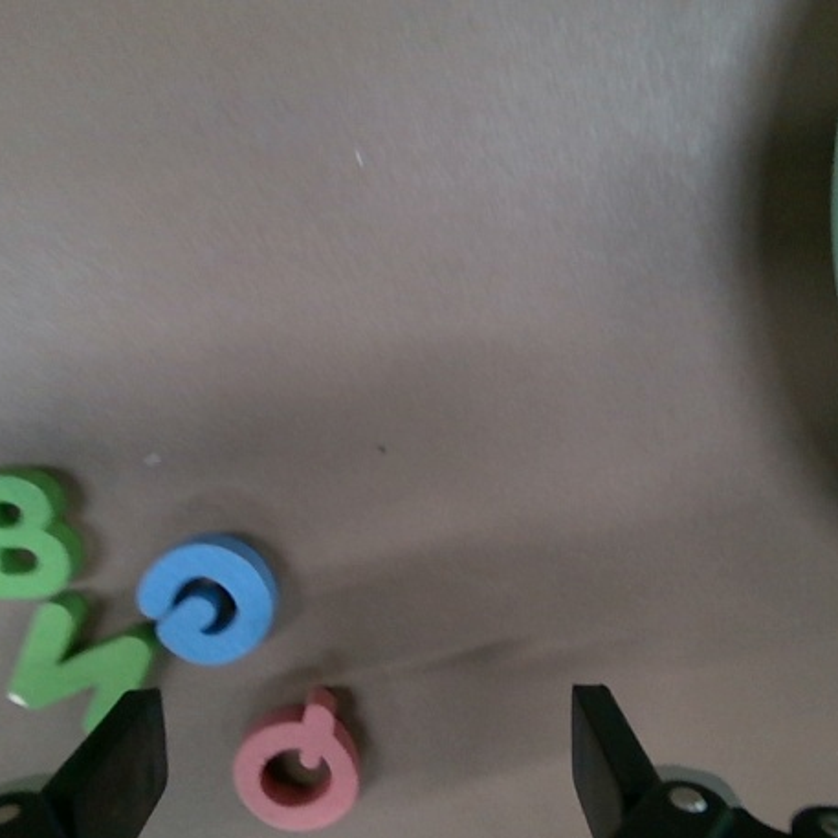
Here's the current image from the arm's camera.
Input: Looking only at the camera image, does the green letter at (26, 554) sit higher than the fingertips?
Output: yes
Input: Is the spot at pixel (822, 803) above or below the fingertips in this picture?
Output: below
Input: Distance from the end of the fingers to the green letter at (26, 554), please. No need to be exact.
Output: around 4 inches
